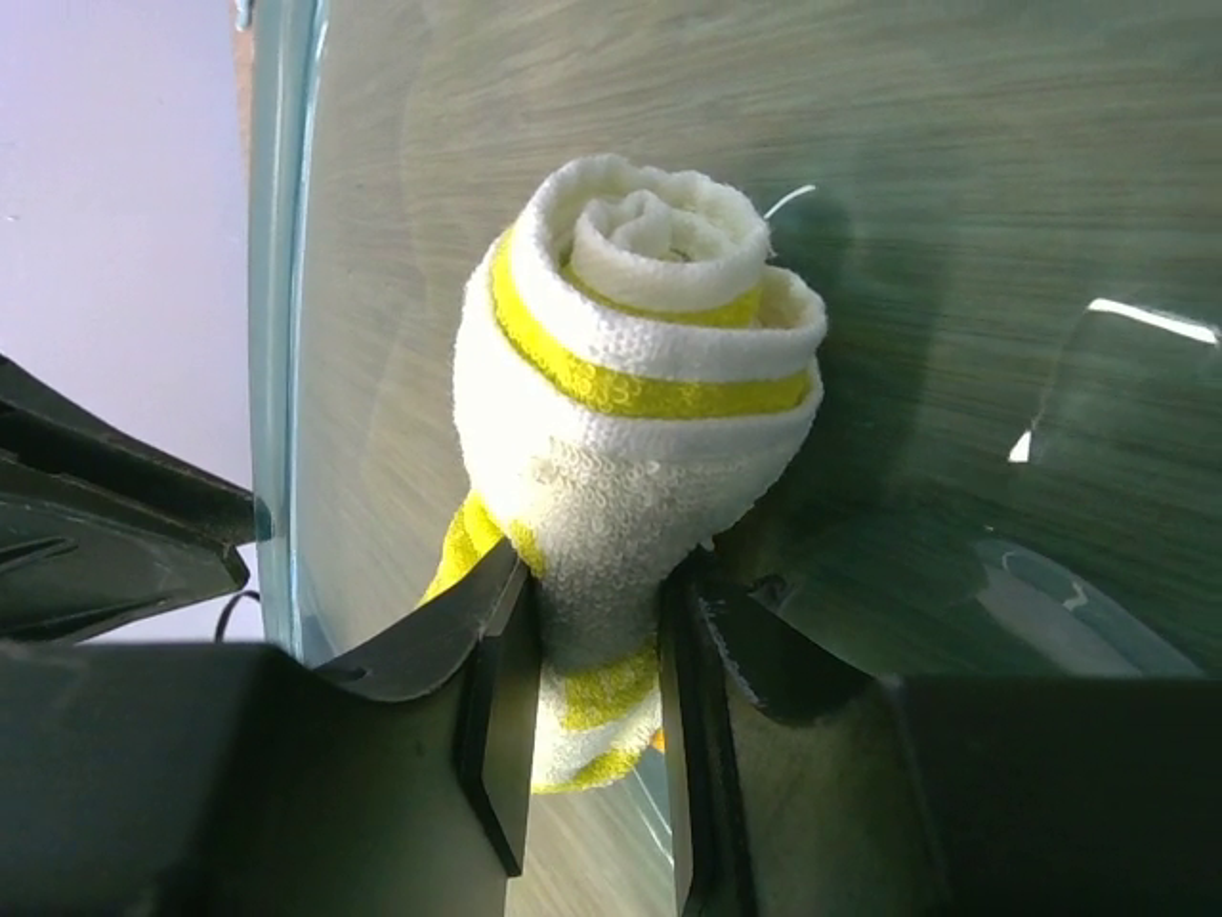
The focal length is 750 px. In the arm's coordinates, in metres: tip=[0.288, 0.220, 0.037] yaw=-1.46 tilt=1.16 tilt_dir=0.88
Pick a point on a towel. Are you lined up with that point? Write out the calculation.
Towel: at (638, 390)
Spot straight below the gripper: (706, 530)
Gap right in the image ≈ 0.048 m, ignoring height (the point only appears left of the landing spot because of the viewpoint)
Gap up in the image ≈ 0.035 m
Image right, in the arm's axes = (cos(yaw), sin(yaw)) = (cos(-1.46), sin(-1.46)) = (0.111, -0.994)
Image up, in the arm's axes = (-sin(yaw), cos(yaw)) = (0.994, 0.111)
Move = gap right · image right + gap up · image up = 0.048 · (0.111, -0.994) + 0.035 · (0.994, 0.111) = (0.040, -0.044) m
Goal = tip + move = (0.288, 0.220) + (0.040, -0.044) = (0.328, 0.176) m
Length of the move = √(0.040² + (-0.044)²) = 0.059 m
Lined up (within 0.02 m)? 0.059 ≥ 0.02, so no
